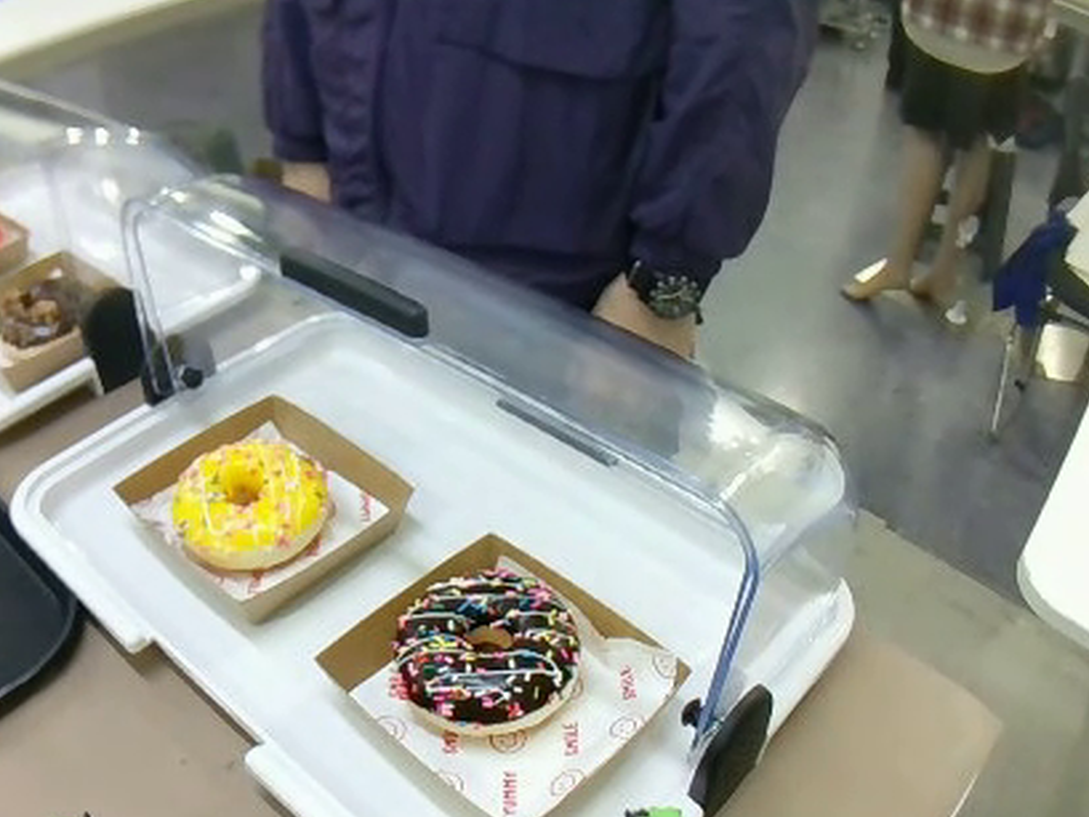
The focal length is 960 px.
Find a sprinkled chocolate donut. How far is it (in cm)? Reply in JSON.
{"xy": [485, 648], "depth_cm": 46.9}
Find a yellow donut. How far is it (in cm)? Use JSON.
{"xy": [254, 506], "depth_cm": 55.5}
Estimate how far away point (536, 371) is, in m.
0.40
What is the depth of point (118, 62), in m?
1.86
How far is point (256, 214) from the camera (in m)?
0.52
